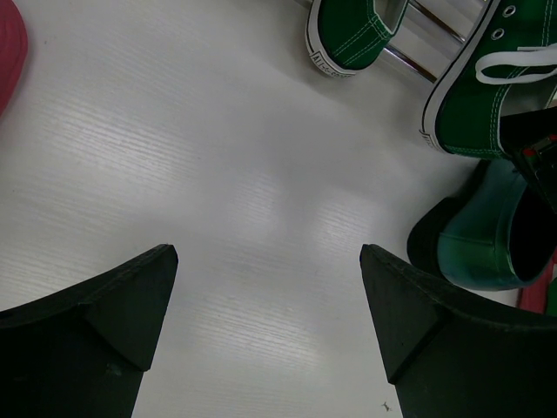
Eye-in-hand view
between pixel x=63, y=357 and pixel x=196, y=319 which is further from camera

pixel x=196, y=319

between pixel x=503, y=255 and pixel x=49, y=192 which is further from camera

pixel x=503, y=255

between pixel x=104, y=50 and pixel x=253, y=18 which is further from camera

pixel x=253, y=18

